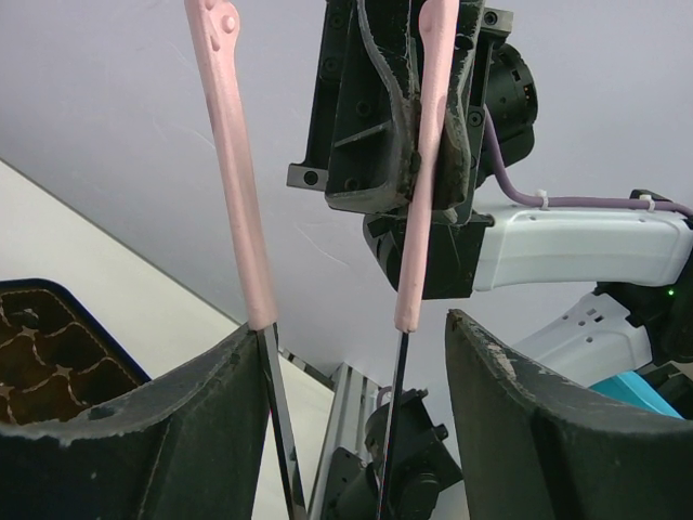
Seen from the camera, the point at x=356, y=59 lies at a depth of 0.187 metres.
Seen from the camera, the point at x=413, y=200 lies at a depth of 0.124 metres.
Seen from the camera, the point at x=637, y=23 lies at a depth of 0.590 metres.
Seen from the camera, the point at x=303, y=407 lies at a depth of 0.587 metres.
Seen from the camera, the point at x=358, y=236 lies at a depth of 0.703 metres.
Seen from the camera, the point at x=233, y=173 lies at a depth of 0.120 metres.
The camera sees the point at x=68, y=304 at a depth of 0.398 metres.
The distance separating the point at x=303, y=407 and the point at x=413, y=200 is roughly 0.510 metres.
